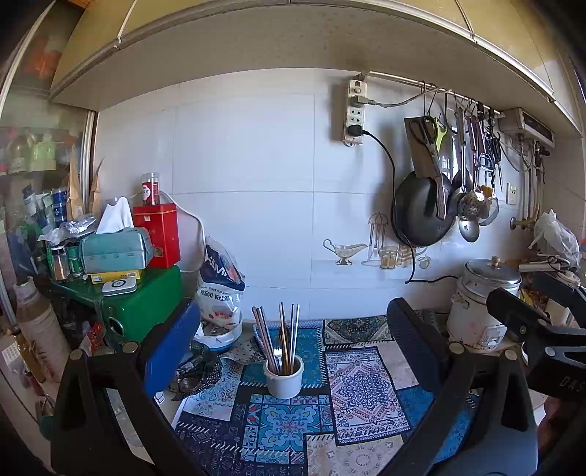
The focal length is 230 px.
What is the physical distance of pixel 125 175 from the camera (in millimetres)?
618

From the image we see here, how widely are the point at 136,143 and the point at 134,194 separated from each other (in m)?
0.18

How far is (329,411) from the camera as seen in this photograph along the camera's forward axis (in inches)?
15.60

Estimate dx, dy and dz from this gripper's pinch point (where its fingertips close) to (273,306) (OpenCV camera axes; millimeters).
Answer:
(-66, 193, 570)

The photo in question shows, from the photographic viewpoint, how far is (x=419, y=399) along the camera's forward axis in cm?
38.6

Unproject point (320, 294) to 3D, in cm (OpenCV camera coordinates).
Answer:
(8.3, 18.5, 68.7)

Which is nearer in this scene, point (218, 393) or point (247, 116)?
point (218, 393)

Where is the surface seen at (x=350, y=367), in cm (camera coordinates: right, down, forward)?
(16.0, 37.0, 54.3)

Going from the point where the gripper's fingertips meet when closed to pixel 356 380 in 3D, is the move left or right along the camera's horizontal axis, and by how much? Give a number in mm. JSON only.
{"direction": "right", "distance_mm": 167}

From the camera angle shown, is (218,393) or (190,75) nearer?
(218,393)

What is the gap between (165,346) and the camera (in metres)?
0.08

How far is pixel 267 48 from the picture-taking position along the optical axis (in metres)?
0.42

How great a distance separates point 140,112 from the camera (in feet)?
1.87

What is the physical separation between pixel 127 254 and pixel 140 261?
1.60 inches

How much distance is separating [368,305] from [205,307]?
20.12 inches

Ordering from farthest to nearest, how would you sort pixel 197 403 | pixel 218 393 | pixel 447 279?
pixel 447 279 → pixel 218 393 → pixel 197 403

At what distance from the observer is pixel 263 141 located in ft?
1.94

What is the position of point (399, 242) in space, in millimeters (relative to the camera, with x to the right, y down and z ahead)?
(328, 21, 642)

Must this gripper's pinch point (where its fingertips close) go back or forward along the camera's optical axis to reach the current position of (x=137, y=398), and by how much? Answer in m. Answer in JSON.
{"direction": "back", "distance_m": 0.086}

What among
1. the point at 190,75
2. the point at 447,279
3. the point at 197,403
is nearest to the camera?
the point at 197,403

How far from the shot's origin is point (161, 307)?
516 mm

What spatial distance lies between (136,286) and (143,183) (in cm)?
31.4

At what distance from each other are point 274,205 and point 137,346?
1.900ft

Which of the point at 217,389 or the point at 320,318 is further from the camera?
the point at 320,318

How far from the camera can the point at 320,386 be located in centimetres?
47.9

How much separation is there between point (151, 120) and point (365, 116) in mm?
690

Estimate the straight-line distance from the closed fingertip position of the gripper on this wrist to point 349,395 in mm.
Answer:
496
